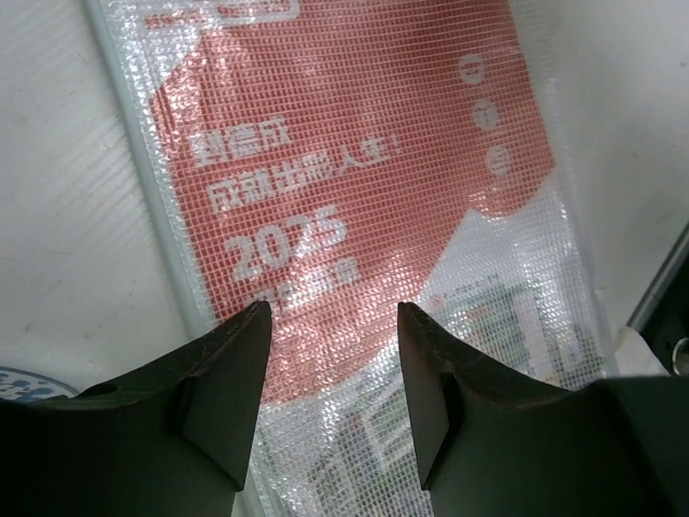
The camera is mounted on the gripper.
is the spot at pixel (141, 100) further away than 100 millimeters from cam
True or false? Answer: True.
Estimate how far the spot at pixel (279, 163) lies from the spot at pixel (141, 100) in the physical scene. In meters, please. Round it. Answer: 0.06 meters.
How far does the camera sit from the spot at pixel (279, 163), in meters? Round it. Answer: 0.20 meters.
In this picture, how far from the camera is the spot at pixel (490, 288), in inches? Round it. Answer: 10 inches.
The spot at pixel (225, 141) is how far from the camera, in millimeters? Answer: 188 millimeters.
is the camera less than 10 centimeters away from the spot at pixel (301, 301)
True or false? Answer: False.
